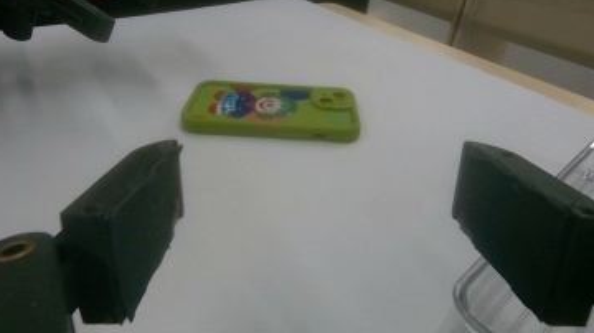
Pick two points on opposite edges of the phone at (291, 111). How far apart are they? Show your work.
Physical size ≈ 14.9 cm
Endpoints: (186, 105), (357, 115)
Size in pixels = √((357 - 186)² + (115 - 105)²) = 171 px
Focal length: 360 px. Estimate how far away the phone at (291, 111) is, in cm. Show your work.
Depth = focal length · physical size / size in pixels = 360 · 14.9 / 171 = 31.4 cm
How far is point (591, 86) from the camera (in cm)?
140.7
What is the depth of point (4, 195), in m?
0.23
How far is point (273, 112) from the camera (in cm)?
31.1
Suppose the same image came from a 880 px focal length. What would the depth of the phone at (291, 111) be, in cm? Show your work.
Depth = focal length · physical size / size in pixels = 880 · 14.9 / 171 = 76.7 cm
